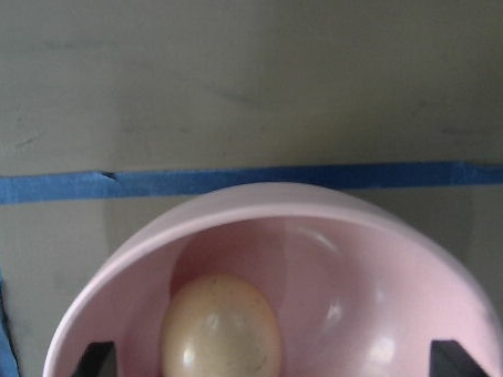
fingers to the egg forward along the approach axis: 1 cm
